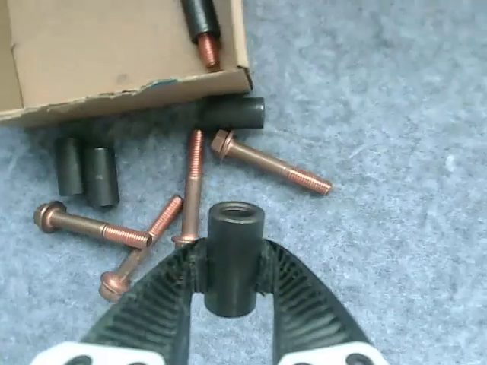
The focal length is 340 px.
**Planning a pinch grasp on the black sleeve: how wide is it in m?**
0.014 m.

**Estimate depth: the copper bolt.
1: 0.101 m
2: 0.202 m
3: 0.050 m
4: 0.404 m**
2

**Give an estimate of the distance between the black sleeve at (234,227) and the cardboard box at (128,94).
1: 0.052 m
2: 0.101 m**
2

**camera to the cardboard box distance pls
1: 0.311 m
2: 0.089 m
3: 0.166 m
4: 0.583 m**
3

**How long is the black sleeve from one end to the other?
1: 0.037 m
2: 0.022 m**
1

